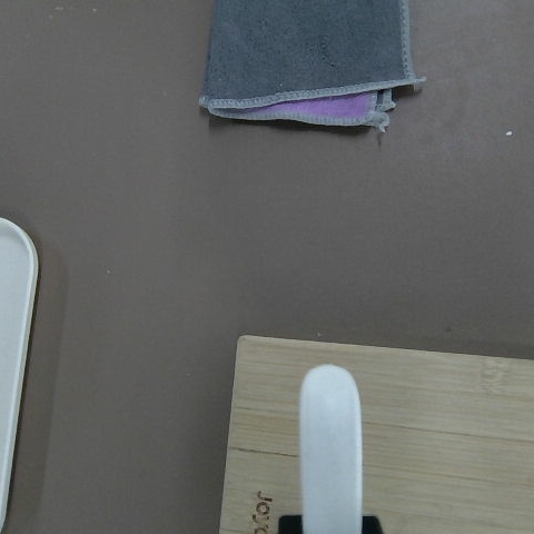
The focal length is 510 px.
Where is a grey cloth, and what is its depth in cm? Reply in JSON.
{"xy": [277, 50], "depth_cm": 33.0}
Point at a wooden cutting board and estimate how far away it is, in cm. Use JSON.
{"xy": [482, 445], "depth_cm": 27.4}
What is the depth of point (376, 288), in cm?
31.0
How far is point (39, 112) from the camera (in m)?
0.360
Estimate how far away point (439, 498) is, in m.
0.274
